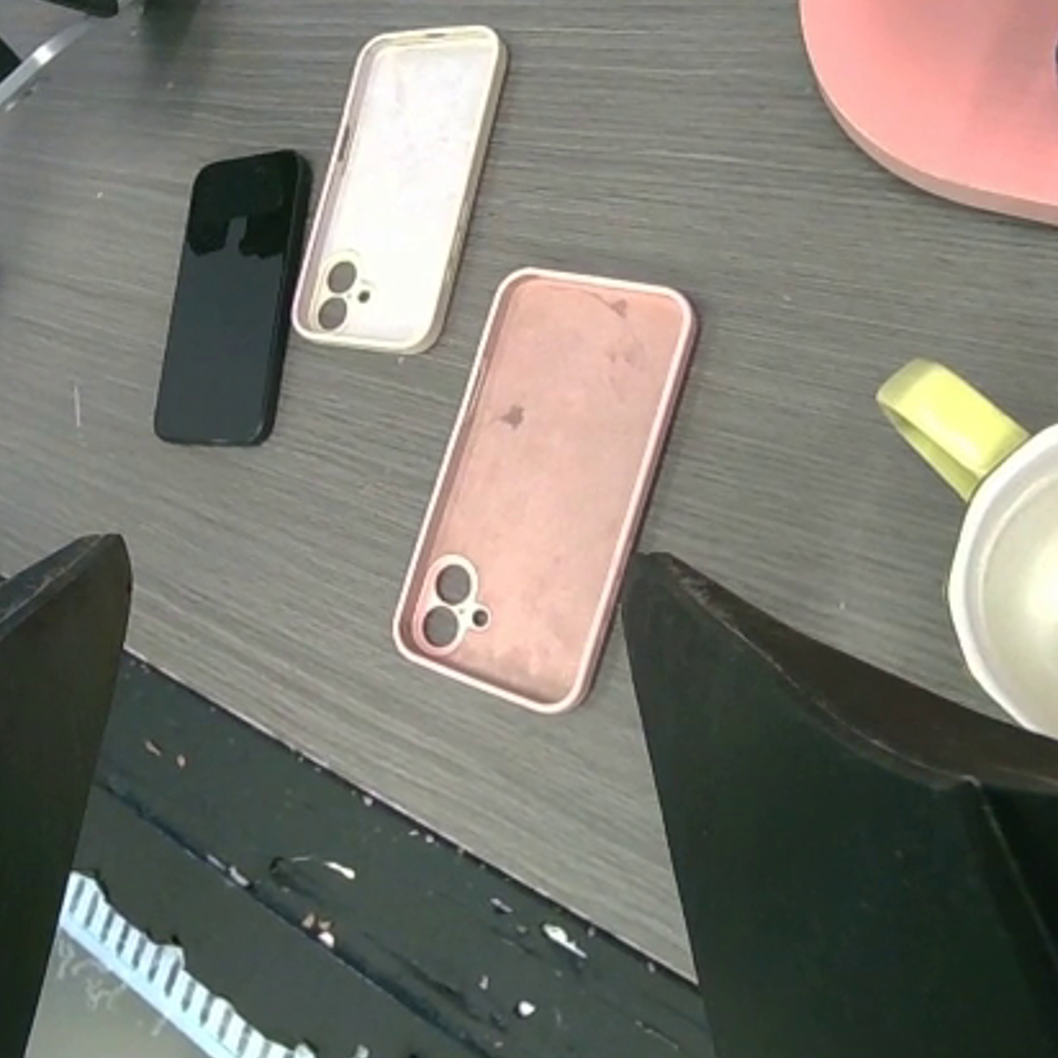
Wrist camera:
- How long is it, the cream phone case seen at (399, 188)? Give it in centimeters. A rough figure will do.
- Approximately 15 centimeters.
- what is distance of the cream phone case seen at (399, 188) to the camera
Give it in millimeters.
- About 460 millimeters from the camera.
